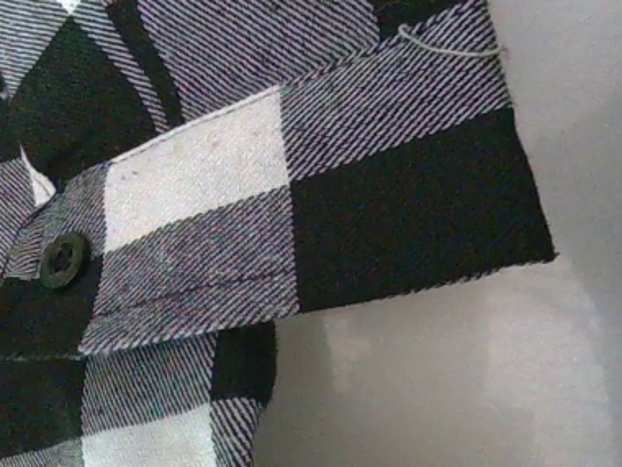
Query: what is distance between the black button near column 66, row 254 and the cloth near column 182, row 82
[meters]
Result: about 0.044 meters
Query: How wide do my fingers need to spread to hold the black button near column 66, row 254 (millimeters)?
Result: about 14 millimeters
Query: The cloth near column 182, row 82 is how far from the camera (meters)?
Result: about 0.136 meters
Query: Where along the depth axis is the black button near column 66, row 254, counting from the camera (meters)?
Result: about 0.139 meters
